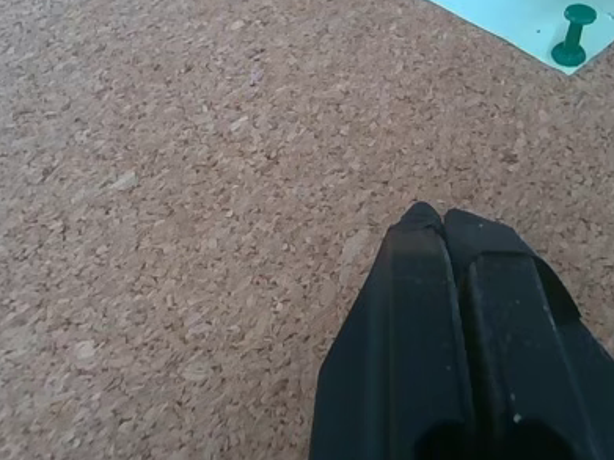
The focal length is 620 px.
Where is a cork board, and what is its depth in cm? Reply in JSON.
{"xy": [167, 118], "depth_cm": 12.9}
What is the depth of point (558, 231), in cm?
10.6
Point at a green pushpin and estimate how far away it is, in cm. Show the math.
Position in the image: (569, 55)
Edge pixels: (565, 66), (581, 5)
Size in the image = sqrt((581 - 565)^2 + (66 - 5)^2) = 63 px
True size: about 1.3 cm
Depth = focal length * true size / size in the image = 620 * 1.3 / 63 = 12.8 cm
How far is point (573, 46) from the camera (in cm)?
13.4
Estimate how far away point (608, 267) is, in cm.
10.1
